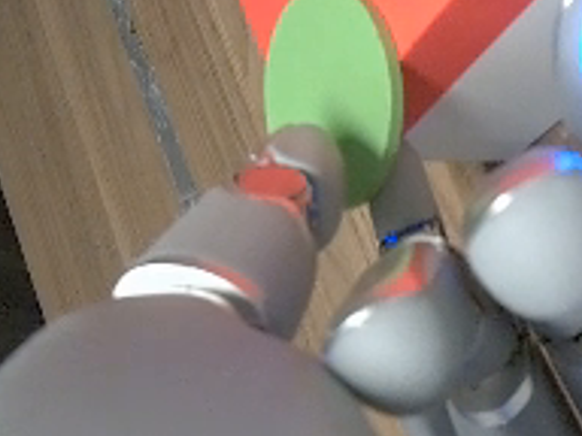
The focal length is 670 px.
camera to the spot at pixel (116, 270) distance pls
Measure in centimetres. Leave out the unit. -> 48.0
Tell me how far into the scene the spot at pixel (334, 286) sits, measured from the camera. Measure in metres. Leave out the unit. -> 0.283
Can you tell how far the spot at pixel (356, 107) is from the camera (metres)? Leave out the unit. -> 0.137
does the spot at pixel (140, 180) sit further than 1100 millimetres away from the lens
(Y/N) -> N
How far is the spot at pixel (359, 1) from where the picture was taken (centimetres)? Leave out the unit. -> 14.8
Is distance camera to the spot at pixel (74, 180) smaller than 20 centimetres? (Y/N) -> N
